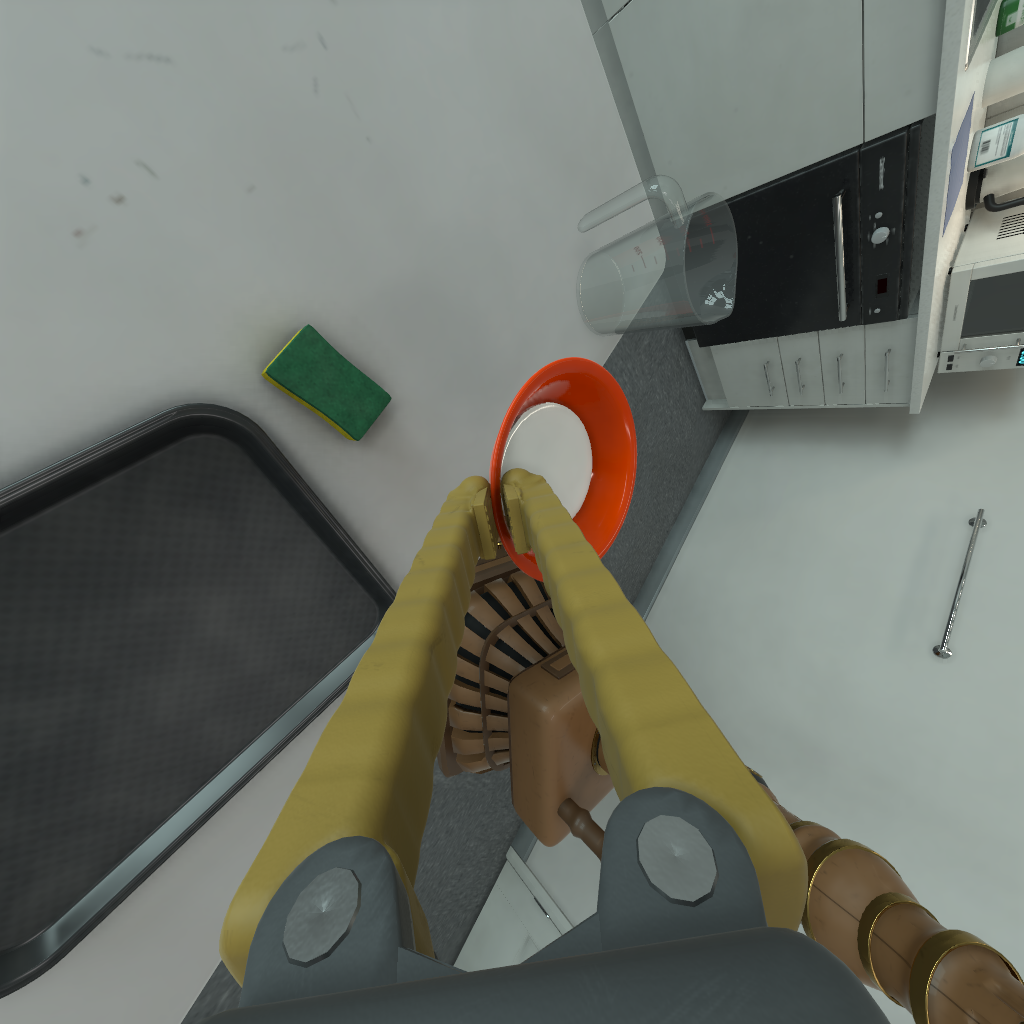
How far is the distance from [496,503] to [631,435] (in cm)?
14.4

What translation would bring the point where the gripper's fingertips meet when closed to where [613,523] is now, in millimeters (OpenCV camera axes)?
(89, 12, 77)

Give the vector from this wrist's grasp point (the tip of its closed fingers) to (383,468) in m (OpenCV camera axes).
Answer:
(-0.116, -0.039, 0.133)

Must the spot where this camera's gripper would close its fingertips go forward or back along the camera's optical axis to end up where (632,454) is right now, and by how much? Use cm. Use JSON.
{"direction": "forward", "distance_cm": 7.5}

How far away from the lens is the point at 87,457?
232 millimetres

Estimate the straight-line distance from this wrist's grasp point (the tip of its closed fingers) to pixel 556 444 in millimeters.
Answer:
81

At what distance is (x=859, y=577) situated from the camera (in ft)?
5.462

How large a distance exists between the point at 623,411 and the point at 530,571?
0.467 feet

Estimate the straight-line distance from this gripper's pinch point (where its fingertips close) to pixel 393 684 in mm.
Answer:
151

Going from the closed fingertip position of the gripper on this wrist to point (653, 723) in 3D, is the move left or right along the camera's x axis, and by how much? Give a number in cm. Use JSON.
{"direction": "right", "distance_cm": 3.3}

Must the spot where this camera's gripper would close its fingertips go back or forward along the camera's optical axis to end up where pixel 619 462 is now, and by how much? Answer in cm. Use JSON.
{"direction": "forward", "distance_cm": 7.9}

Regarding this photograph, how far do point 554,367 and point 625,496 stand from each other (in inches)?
5.11

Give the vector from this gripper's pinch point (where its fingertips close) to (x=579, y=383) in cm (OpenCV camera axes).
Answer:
(5.4, -8.6, 3.3)

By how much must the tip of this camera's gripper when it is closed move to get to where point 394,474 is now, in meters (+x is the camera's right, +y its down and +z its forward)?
(-0.108, -0.034, 0.141)

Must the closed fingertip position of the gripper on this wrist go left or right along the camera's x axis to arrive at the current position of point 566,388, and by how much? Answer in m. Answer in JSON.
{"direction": "right", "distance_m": 0.045}

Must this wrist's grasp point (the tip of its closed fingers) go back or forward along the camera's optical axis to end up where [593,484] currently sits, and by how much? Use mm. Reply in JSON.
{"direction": "forward", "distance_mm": 87}

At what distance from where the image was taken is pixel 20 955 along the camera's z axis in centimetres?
26.0

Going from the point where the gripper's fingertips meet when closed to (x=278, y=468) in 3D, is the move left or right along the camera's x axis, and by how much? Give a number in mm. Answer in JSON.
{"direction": "left", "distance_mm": 174}

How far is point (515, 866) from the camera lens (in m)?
1.801

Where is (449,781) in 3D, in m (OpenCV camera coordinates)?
(-0.248, 1.071, 1.526)
